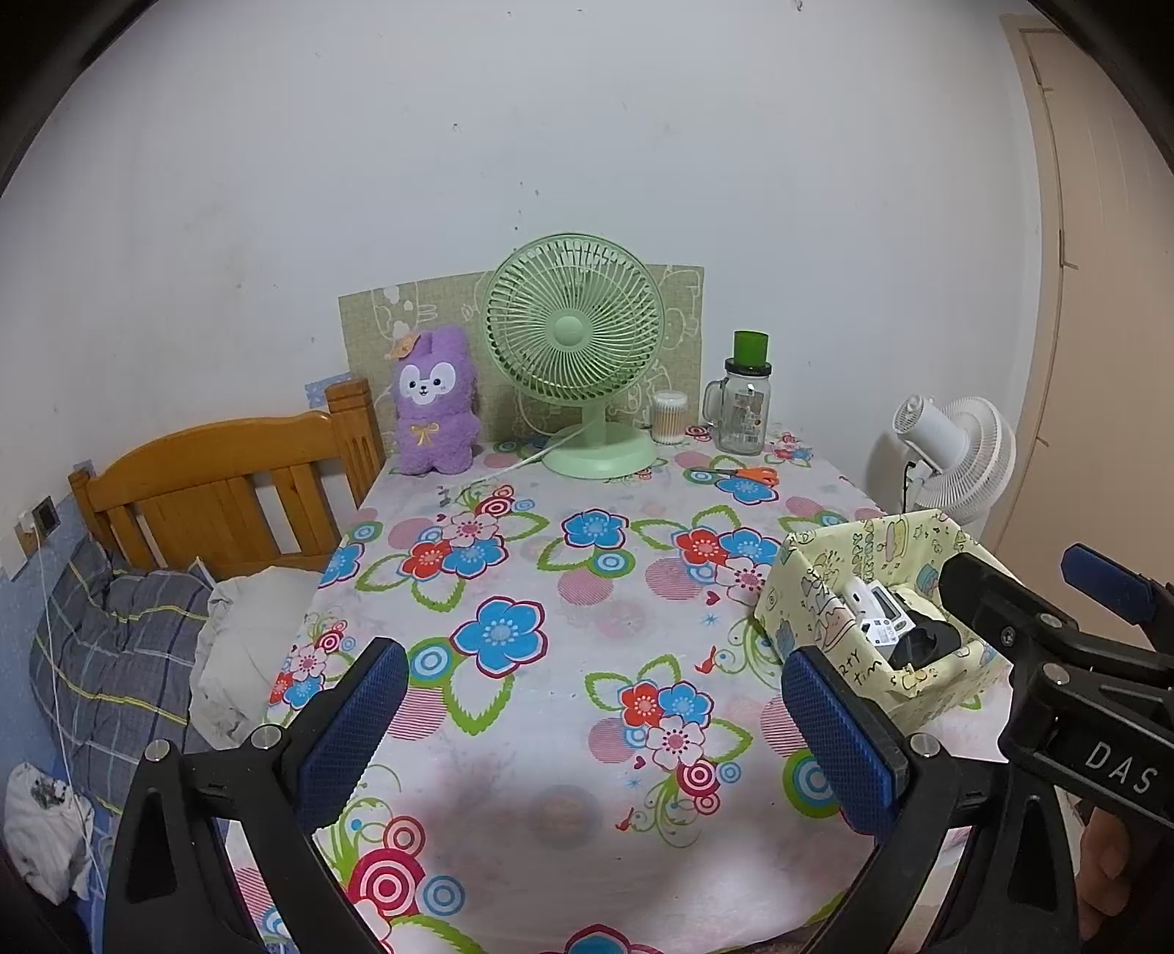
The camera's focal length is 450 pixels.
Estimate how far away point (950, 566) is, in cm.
10.5
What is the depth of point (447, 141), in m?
0.481
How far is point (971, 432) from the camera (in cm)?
64.8
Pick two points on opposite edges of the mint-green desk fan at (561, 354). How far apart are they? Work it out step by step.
Physical size ~ 19.8 cm
Edge pixels: (488, 350), (653, 360)
Size in pixels = sqrt((653 - 488)**2 + (360 - 350)**2) = 165 px
